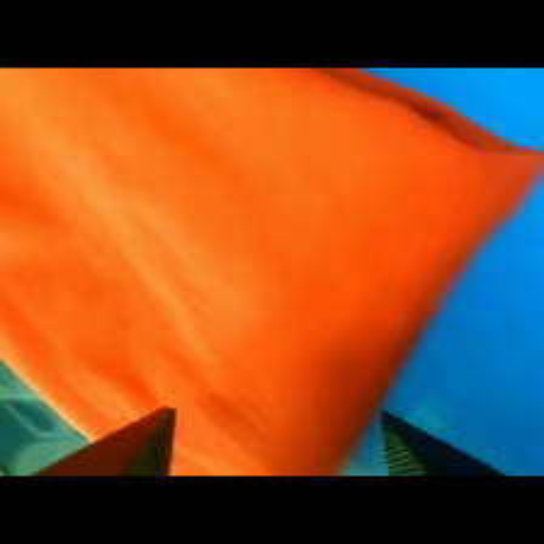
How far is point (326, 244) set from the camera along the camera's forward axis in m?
0.161

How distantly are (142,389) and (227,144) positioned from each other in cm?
9.4

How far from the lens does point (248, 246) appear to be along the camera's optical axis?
171 millimetres

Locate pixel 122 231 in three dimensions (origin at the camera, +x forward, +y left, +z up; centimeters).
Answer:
(19.3, 4.0, 2.5)

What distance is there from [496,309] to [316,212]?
0.179ft

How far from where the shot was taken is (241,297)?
17.5 centimetres

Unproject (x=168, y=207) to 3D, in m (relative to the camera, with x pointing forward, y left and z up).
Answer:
(0.182, 0.022, 0.031)

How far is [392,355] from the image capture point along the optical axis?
167 mm

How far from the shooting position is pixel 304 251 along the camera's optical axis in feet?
0.539

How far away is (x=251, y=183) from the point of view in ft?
0.547

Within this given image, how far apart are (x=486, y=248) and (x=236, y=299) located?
0.073 m

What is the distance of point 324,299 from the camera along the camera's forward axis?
165 millimetres

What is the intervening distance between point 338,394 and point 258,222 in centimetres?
5.9

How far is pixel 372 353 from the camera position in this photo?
0.167 metres

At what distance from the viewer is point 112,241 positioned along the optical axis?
0.641 ft

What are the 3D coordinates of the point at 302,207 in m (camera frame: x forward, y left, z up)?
(0.162, -0.019, 0.028)

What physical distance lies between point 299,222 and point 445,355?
5.6 centimetres

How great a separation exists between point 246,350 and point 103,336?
6.2 cm
